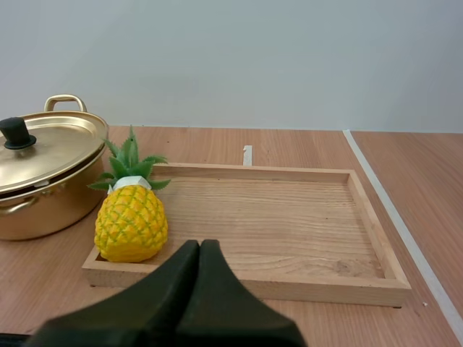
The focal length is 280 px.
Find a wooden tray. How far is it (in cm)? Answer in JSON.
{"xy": [299, 233], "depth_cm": 27.7}
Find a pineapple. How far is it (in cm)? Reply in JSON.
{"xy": [131, 225], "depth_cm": 21.6}
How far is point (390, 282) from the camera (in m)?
0.215
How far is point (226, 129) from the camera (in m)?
0.478
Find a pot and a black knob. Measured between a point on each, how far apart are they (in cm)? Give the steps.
Pot: at (52, 151), depth ≈ 28.0 cm
Black knob: at (13, 128), depth ≈ 27.2 cm
Difference in the image plane ≈ 4.0 cm
Depth difference = 28.0 - 27.2 = 0.8 cm
Straight-line distance = sqrt(difference in the image plane^2 + depth difference^2) = sqrt(4.0^2 + 0.8^2) = 4.1 cm
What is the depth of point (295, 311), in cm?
22.1
